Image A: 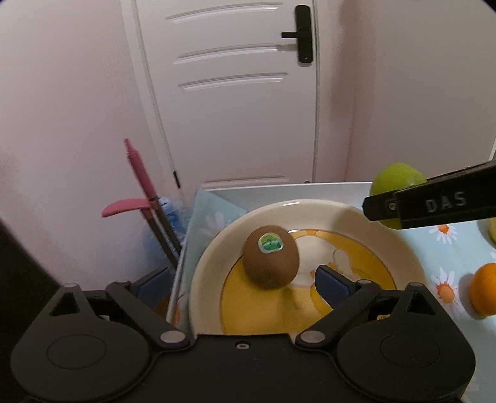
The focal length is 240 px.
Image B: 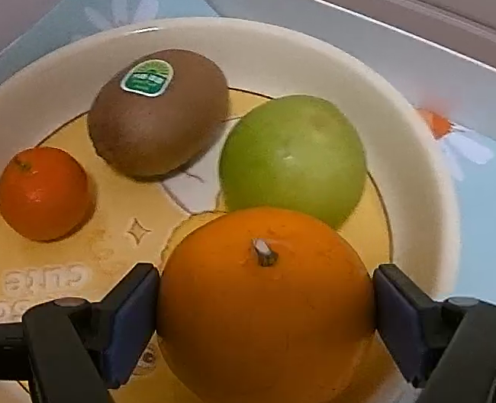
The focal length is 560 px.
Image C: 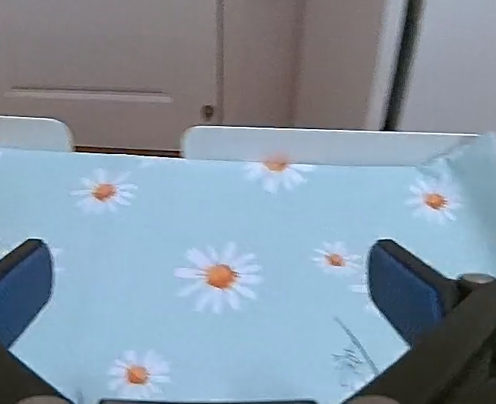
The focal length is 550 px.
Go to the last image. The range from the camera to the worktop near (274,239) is 451 millimeters.
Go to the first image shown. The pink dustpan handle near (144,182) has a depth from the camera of 373 millimeters.
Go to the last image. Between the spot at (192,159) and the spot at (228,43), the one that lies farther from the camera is the spot at (228,43).
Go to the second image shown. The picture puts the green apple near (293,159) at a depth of 184 millimeters.
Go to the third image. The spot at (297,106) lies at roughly 1458 millimeters from the camera.
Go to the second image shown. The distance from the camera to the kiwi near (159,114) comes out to 212 millimeters.
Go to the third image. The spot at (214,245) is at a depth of 443 millimeters.
